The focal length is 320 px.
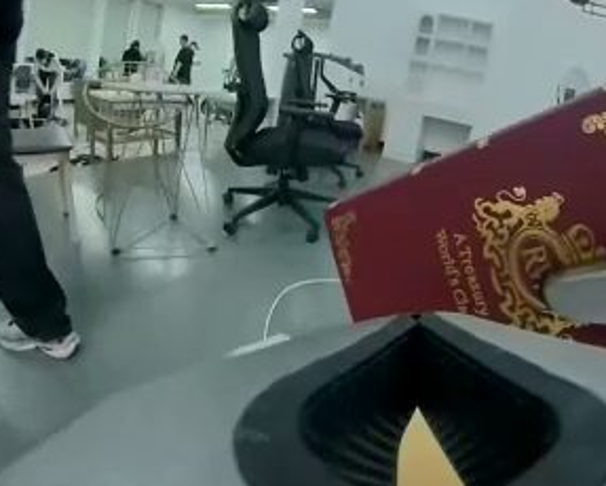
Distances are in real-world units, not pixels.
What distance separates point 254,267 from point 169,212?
0.667 m

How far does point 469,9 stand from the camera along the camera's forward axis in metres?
2.657

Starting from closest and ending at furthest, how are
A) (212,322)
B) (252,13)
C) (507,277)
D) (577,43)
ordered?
1. (507,277)
2. (212,322)
3. (252,13)
4. (577,43)

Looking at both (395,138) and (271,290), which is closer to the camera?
(271,290)

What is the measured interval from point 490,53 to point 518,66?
1.203ft

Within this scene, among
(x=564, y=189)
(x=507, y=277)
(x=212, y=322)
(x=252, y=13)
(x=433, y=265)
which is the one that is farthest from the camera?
(x=252, y=13)

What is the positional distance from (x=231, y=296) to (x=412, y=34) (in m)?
3.593

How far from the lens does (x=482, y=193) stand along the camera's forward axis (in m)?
0.186

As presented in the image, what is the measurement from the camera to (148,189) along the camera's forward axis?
195.4 centimetres

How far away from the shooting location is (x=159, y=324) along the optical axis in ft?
3.386

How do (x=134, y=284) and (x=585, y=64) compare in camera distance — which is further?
(x=585, y=64)

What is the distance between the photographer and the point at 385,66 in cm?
342.0

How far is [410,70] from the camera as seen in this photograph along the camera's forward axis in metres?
3.286

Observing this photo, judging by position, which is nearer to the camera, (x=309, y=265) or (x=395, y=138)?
(x=309, y=265)

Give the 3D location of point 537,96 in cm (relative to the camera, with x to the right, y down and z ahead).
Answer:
(262.3, -161.4, 269.2)

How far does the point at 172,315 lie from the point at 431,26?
12.424ft

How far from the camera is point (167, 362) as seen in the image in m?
0.910

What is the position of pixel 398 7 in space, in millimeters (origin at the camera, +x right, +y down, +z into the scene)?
(1004, -2852, 3076)

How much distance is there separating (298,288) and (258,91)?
35.69 inches

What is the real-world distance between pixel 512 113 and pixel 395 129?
1.430 m

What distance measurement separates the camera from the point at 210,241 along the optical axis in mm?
1484

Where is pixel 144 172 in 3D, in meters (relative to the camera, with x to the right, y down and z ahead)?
(-1.110, -0.438, 2.215)

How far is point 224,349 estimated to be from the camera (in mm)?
965
